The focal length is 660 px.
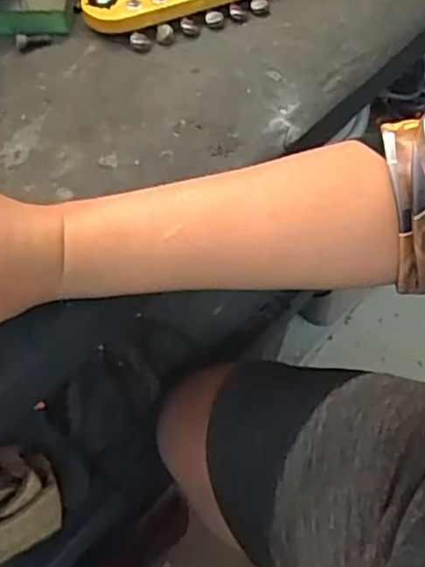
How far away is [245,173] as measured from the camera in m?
0.415

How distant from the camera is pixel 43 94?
529 mm

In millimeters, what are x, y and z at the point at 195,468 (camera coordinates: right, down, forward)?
(-15, 178, 660)

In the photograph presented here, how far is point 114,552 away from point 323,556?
55.7 cm

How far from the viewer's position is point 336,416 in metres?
0.580

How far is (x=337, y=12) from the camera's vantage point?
589 mm

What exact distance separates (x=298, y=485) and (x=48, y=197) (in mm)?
310

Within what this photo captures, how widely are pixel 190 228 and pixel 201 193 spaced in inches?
1.05

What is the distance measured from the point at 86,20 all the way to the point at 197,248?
281mm

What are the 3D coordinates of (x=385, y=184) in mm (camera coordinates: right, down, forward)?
(103, -59, 383)

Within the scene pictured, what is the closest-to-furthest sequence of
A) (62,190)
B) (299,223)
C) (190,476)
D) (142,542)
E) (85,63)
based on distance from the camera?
(299,223)
(62,190)
(85,63)
(190,476)
(142,542)

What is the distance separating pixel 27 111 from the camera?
0.519m

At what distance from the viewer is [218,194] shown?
1.315ft

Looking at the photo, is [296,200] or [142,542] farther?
[142,542]

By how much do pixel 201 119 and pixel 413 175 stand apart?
200 millimetres

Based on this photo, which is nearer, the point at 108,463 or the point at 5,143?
the point at 5,143

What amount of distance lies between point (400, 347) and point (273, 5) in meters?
0.777

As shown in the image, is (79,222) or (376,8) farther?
(376,8)

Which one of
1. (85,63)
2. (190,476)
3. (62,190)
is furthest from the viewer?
(190,476)

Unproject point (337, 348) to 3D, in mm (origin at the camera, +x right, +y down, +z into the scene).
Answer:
(228, 118, 1201)

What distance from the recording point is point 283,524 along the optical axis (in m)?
0.571

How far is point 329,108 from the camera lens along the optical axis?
527 millimetres

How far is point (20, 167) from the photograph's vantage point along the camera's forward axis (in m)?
0.486
